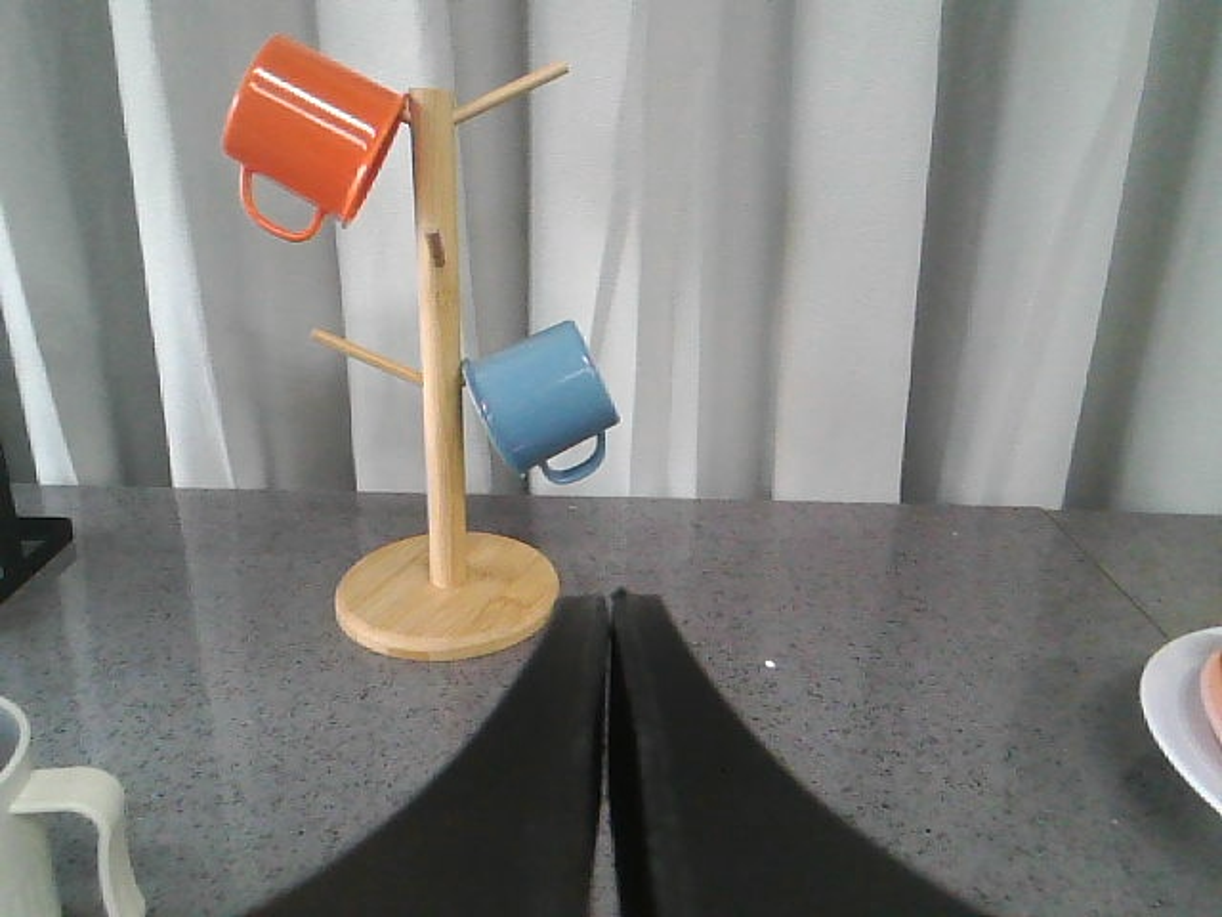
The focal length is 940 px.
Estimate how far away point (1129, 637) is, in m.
0.549
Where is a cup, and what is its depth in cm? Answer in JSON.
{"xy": [312, 125], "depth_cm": 43.4}
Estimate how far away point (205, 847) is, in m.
0.387
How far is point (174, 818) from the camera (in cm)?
40.1
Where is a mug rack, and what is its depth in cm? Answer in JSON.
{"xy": [443, 593], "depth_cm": 55.3}
